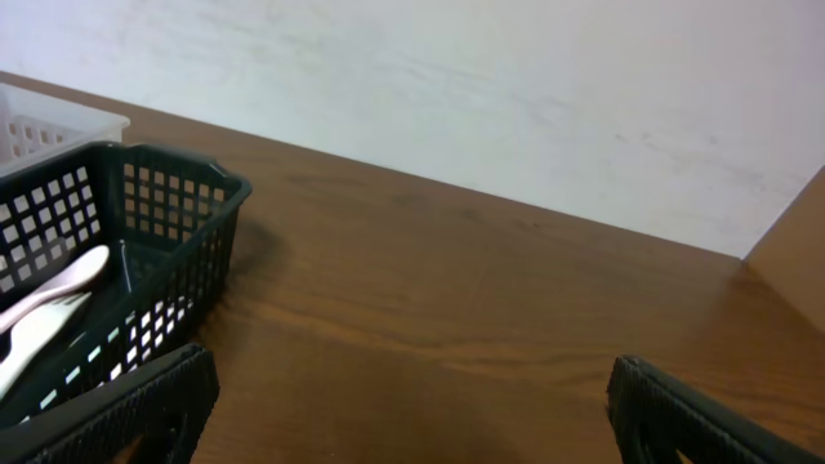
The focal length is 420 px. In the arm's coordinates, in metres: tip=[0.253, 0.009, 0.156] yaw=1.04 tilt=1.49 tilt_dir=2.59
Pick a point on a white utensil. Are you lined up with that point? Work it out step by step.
White utensil: pixel (41, 324)
Spot straight below the gripper: below the picture
Gap right in the picture ≈ -0.207 m
Gap up in the picture ≈ 0.131 m
Picture right, in the arm's axes = (cos(yaw), sin(yaw)) = (cos(1.04), sin(1.04)) = (0.506, 0.862)
Picture up, in the arm's axes = (-sin(yaw), cos(yaw)) = (-0.862, 0.506)
Move = gap right × picture right + gap up × picture up = -0.207 × (0.506, 0.862) + 0.131 × (-0.862, 0.506) = (-0.218, -0.112) m
Goal = tip + move = (0.253, 0.009) + (-0.218, -0.112) = (0.035, -0.103) m
Distance to move = √((-0.218)² + (-0.112)²) = 0.245 m
Lined up (within 0.02 m)? 0.245 ≥ 0.02, so no
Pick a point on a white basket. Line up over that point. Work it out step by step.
White basket: pixel (49, 124)
Spot straight below the gripper: below the picture
Gap right in the picture ≈ -0.291 m
Gap up in the picture ≈ 0.276 m
Picture right, in the arm's axes = (cos(yaw), sin(yaw)) = (cos(1.04), sin(1.04)) = (0.506, 0.862)
Picture up, in the arm's axes = (-sin(yaw), cos(yaw)) = (-0.862, 0.506)
Move = gap right × picture right + gap up × picture up = -0.291 × (0.506, 0.862) + 0.276 × (-0.862, 0.506) = (-0.385, -0.111) m
Goal = tip + move = (0.253, 0.009) + (-0.385, -0.111) = (-0.132, -0.102) m
Distance to move = √((-0.385)² + (-0.111)²) = 0.401 m
Lined up to begin with (within 0.02 m)? 0.401 ≥ 0.02, so no
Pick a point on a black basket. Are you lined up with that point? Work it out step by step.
Black basket: pixel (145, 199)
Spot straight below the gripper: below the picture
Gap right in the picture ≈ -0.194 m
Gap up in the picture ≈ 0.233 m
Picture right, in the arm's axes = (cos(yaw), sin(yaw)) = (cos(1.04), sin(1.04)) = (0.506, 0.862)
Picture up, in the arm's axes = (-sin(yaw), cos(yaw)) = (-0.862, 0.506)
Move = gap right × picture right + gap up × picture up = -0.194 × (0.506, 0.862) + 0.233 × (-0.862, 0.506) = (-0.299, -0.049) m
Goal = tip + move = (0.253, 0.009) + (-0.299, -0.049) = (-0.046, -0.040) m
Distance to move = √((-0.299)² + (-0.049)²) = 0.303 m
Lined up (within 0.02 m)? 0.303 ≥ 0.02, so no
